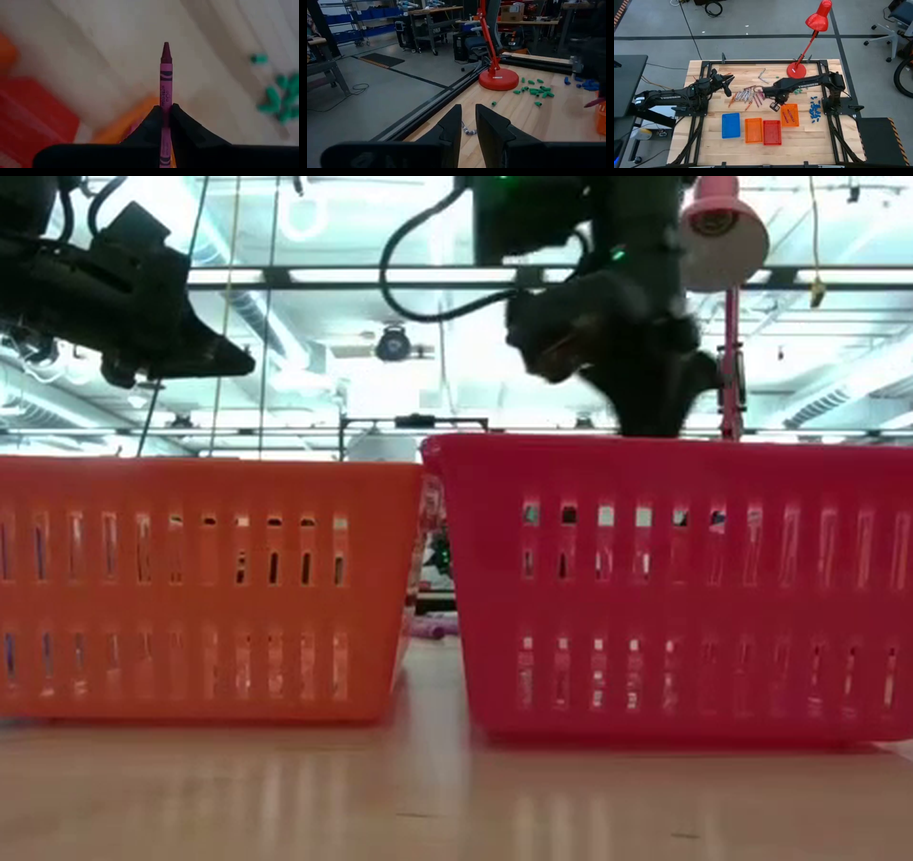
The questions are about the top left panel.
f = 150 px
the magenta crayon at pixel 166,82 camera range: 3.6 inches.
